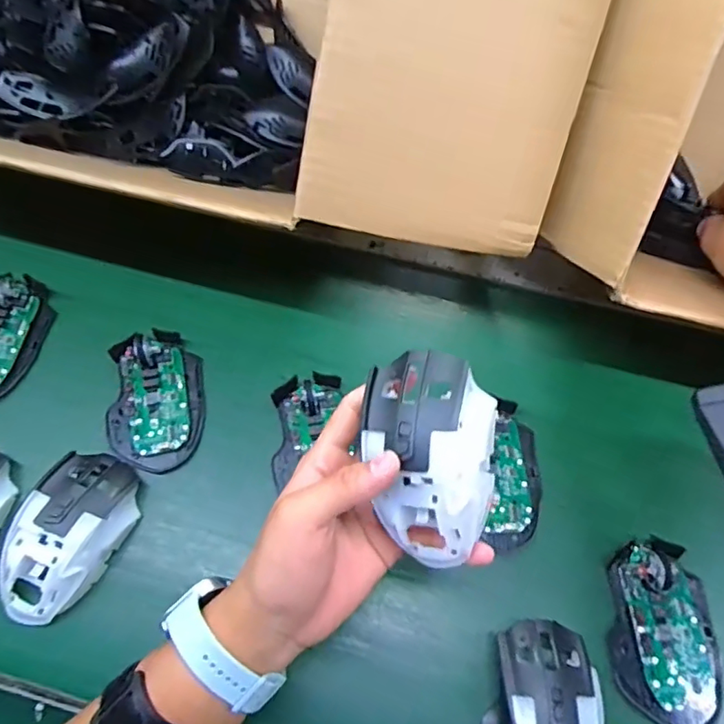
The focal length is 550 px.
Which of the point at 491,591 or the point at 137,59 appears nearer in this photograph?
the point at 491,591

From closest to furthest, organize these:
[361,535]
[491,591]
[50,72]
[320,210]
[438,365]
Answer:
[438,365], [361,535], [320,210], [491,591], [50,72]

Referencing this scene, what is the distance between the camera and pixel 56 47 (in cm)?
45.7

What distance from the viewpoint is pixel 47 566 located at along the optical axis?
1.198 ft

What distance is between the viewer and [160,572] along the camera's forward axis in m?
0.388

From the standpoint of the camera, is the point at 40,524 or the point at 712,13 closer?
the point at 712,13

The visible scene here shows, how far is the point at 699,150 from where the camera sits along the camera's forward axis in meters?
0.484

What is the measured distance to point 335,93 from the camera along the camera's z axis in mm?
336

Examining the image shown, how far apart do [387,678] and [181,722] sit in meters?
0.143

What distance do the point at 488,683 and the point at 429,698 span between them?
0.138 ft

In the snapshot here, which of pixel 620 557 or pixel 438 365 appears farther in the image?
pixel 620 557

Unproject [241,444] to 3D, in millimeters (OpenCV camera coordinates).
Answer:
(-93, 64, 427)

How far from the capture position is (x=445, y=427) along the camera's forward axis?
27.7 cm

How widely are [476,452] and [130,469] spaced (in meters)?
0.265

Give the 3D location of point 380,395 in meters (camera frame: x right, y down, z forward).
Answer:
(0.010, 0.018, 0.303)

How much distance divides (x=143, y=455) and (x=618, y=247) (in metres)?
0.369

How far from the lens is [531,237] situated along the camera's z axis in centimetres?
39.4

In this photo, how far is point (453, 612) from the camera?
0.390 meters

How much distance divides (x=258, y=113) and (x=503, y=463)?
37.0 cm

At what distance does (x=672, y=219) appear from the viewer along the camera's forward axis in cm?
48.9

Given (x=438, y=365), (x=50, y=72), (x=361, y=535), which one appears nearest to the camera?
(x=438, y=365)

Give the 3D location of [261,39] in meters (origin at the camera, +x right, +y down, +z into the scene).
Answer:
(-0.091, -0.293, 0.499)

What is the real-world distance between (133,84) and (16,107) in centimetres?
9.2
